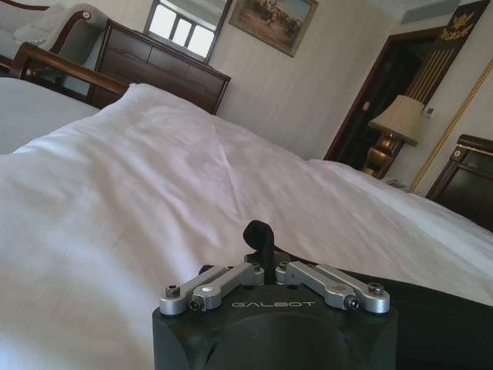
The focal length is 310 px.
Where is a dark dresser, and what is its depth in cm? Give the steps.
Pixel: (131, 57)
Opposite edges: (102, 45), (222, 95)
Size in pixels = √((222 − 102)² + (95 − 45)²) = 130 px
True size ≈ 112.4 cm
Distance = focal length × true size ÷ size in pixels = 310 × 112.4 ÷ 130 = 268.0 cm
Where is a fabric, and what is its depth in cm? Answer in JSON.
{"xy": [142, 193], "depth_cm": 36.4}
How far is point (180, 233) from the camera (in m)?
0.318
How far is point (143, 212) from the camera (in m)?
0.324
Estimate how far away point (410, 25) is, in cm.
322.1
